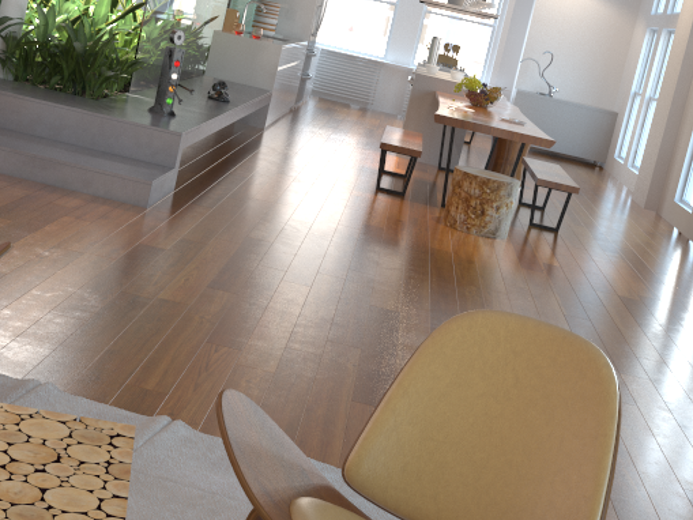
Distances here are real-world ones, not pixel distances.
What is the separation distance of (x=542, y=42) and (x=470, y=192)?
7950 mm

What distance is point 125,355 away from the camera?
13.7 feet

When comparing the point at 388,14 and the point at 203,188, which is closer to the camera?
the point at 203,188

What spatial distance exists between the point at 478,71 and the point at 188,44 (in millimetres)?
6857

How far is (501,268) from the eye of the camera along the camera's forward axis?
23.8ft

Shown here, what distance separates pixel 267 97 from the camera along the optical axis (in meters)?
11.1

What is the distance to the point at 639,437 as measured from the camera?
461 cm

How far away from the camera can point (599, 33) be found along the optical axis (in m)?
15.5

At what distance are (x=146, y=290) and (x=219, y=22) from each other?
702 centimetres

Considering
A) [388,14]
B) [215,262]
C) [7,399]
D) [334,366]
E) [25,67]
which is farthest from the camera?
[388,14]

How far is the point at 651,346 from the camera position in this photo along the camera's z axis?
615cm

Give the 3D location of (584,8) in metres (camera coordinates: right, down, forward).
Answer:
(3.08, -3.24, 15.46)

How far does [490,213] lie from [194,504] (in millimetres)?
5304

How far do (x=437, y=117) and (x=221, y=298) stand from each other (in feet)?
12.7

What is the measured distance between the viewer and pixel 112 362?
13.3 ft

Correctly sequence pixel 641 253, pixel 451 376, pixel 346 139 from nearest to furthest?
pixel 451 376, pixel 641 253, pixel 346 139

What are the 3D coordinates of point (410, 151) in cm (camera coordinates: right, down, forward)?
(48, -81, 898)

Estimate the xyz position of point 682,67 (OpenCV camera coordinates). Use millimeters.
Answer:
(3269, -1875, 11721)

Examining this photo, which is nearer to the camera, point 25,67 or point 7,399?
point 7,399

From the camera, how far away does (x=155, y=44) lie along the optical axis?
29.5 feet

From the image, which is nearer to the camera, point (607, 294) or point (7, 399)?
point (7, 399)

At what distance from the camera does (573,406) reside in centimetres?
263

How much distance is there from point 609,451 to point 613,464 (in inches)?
1.1
